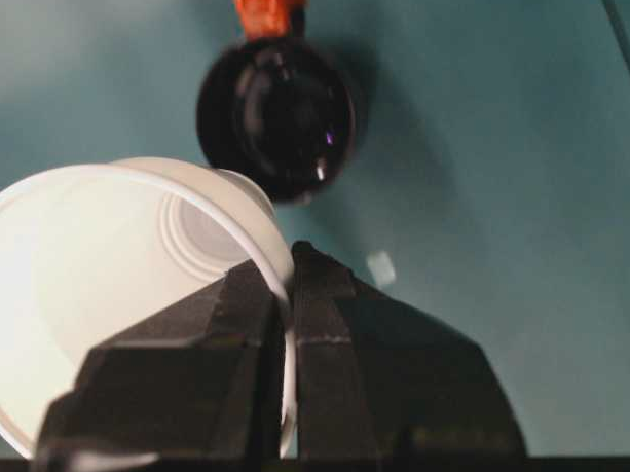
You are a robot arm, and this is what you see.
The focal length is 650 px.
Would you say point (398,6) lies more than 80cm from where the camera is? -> no
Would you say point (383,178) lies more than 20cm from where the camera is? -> yes
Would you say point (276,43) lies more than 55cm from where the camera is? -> no
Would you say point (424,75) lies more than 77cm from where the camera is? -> no
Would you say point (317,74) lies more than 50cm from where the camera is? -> no
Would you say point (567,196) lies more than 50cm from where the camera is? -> no
